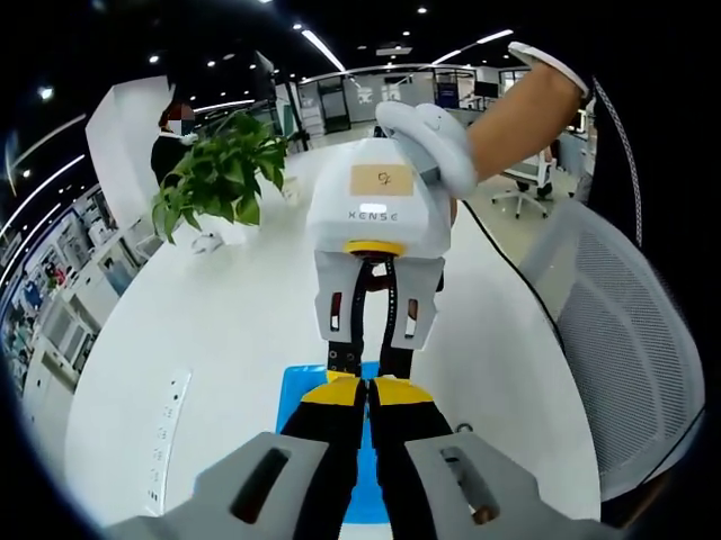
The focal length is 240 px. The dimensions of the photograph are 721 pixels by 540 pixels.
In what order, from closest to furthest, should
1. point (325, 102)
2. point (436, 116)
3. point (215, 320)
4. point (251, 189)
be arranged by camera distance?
1. point (436, 116)
2. point (215, 320)
3. point (251, 189)
4. point (325, 102)

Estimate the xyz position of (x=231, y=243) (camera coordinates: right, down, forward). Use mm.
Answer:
(-376, -79, 592)

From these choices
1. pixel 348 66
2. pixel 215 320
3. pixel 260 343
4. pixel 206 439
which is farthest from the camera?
pixel 348 66

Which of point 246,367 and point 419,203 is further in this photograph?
point 246,367

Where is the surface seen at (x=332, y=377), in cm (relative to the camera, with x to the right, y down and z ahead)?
(-2.3, 7.4, 15.4)

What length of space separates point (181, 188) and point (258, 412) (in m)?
0.494

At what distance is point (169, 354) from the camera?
323mm

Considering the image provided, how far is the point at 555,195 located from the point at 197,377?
3263 millimetres

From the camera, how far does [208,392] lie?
0.267 meters

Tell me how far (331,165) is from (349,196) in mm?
21

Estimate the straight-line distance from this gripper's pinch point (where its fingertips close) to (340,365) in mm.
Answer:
46

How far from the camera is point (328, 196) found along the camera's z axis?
96 mm

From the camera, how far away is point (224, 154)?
15.77 inches

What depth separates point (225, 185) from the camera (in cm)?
43.6

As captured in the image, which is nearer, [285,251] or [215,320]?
[215,320]

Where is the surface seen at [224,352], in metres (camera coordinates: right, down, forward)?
(-0.228, 0.132, 0.323)

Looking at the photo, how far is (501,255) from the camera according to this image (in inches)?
15.62

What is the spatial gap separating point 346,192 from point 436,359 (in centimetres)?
25.0

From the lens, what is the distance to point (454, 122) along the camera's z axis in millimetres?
88

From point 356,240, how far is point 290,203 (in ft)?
2.247

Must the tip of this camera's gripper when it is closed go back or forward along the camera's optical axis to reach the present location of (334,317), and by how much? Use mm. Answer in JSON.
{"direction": "forward", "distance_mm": 45}

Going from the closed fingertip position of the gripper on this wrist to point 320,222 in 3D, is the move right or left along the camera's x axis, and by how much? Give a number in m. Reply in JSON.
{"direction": "left", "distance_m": 0.022}

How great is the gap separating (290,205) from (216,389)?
1.953ft

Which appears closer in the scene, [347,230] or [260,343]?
[347,230]

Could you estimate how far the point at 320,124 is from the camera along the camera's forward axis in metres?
5.459

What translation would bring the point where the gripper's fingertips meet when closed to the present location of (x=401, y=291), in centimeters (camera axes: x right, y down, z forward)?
(2.0, -4.5, 3.8)

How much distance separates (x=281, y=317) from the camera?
0.368 metres
